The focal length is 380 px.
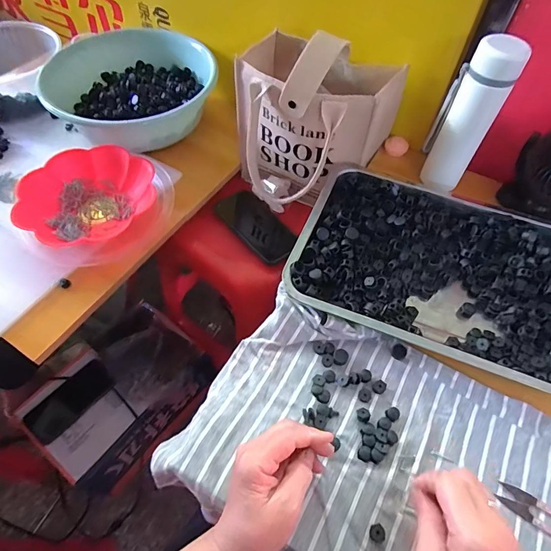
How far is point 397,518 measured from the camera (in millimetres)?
356

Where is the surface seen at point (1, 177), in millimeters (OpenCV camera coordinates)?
(-461, -164, 639)

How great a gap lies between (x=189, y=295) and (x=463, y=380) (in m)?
0.735

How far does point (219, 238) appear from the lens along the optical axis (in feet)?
2.273

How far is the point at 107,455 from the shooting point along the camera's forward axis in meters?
0.701

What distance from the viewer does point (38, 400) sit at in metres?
0.741

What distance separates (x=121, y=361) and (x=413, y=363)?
0.587 meters

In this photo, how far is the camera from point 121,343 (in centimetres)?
79.2

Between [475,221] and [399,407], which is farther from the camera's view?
[475,221]

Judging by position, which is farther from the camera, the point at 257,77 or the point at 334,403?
the point at 257,77

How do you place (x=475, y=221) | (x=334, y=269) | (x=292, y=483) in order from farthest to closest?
(x=475, y=221), (x=334, y=269), (x=292, y=483)

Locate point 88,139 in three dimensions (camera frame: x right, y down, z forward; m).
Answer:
(-0.333, -0.242, 0.678)

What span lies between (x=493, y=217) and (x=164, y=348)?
2.046ft

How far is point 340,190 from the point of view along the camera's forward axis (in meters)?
0.561

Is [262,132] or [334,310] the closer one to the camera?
[334,310]

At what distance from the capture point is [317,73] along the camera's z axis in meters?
0.488

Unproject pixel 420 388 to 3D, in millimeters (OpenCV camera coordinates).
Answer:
(162, 126, 425)

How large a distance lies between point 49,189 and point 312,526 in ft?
1.891

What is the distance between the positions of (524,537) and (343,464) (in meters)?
0.171

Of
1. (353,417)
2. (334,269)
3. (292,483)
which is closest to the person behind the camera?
(292,483)

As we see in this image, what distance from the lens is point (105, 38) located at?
2.390 feet

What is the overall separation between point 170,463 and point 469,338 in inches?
14.26

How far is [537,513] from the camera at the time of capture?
360mm
